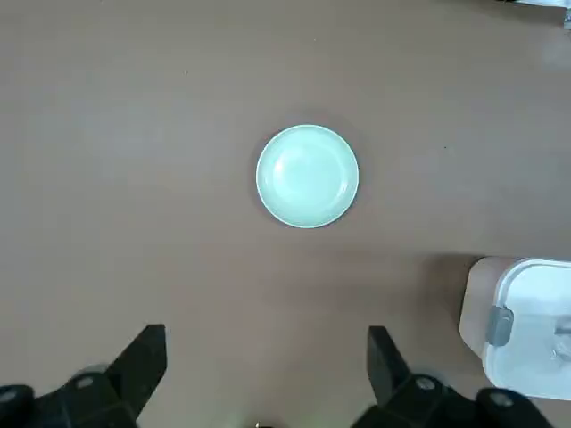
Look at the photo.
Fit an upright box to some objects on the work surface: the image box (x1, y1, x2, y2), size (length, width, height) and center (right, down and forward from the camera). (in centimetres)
- light green plate: [256, 125, 359, 228], [19.5, 19.2, 2.1], [4.2, -7.4, 68.7] cm

